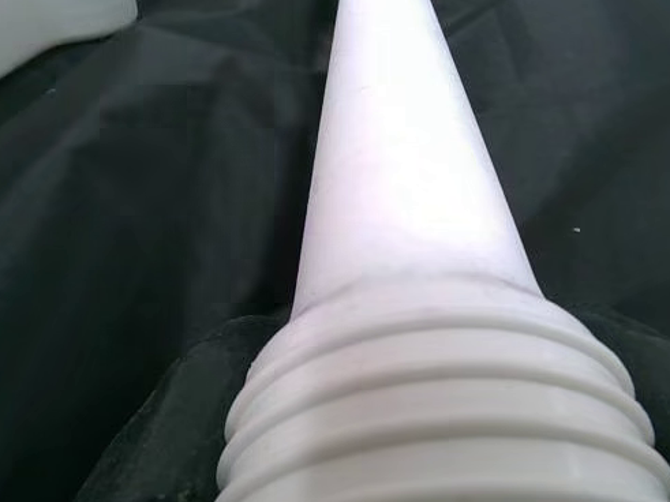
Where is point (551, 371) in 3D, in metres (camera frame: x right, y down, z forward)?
(0.023, 0.013, 0.056)

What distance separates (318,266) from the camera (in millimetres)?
78

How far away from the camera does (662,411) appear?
0.204 feet

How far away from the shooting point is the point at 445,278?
0.07m

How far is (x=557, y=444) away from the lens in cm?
5.3

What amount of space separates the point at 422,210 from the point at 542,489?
0.04 meters

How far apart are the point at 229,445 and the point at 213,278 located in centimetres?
6.4

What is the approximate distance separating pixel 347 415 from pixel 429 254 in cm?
2.4

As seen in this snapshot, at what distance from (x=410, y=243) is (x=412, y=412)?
0.03 meters

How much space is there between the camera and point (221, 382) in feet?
0.23

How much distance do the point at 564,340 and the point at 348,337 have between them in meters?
0.02

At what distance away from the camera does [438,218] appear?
0.251ft

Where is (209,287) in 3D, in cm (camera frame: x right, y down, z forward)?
(-2.6, 0.8, 11.7)

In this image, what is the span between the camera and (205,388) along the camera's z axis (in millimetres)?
67

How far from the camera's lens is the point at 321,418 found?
5.6 centimetres

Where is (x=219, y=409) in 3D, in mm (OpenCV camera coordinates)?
(-14, 19, 65)

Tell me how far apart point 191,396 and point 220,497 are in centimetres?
1.3

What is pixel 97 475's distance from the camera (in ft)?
0.20
